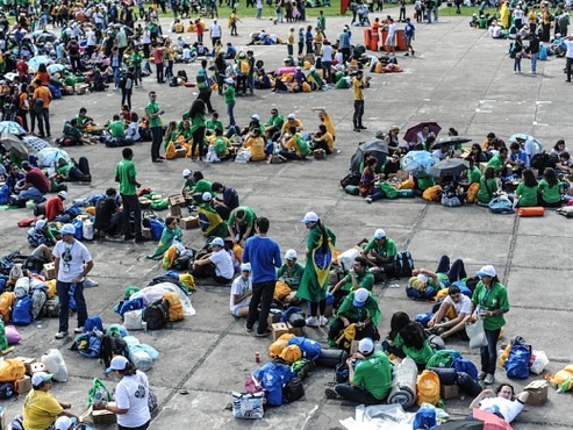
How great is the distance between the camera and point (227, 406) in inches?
485

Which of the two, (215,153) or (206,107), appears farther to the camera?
(206,107)

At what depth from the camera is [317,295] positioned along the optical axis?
14648mm

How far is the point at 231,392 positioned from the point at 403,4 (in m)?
43.4

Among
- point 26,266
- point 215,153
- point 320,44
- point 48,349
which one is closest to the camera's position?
point 48,349

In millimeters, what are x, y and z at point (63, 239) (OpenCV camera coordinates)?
(-3222, 361, 14335)

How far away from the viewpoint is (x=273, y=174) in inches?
931

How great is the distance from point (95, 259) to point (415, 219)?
250 inches

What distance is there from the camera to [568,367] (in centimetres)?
1277

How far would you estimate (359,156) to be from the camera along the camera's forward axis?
22498 mm

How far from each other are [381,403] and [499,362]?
2.06 m

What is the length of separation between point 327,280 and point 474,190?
6953 millimetres

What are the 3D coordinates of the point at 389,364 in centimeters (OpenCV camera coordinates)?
(125, 181, 1211)

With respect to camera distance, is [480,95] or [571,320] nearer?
[571,320]

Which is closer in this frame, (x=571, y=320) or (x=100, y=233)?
(x=571, y=320)

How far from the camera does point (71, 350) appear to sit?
46.3ft

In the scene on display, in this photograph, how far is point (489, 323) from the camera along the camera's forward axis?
12531 millimetres

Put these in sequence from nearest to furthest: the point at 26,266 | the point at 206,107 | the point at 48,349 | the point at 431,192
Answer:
1. the point at 48,349
2. the point at 26,266
3. the point at 431,192
4. the point at 206,107

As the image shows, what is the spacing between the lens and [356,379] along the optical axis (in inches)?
475

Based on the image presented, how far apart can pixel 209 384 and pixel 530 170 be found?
1056 cm

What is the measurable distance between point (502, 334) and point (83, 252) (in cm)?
610

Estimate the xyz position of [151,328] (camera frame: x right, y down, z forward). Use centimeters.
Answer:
(-200, 168, 1474)

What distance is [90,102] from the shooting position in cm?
3479
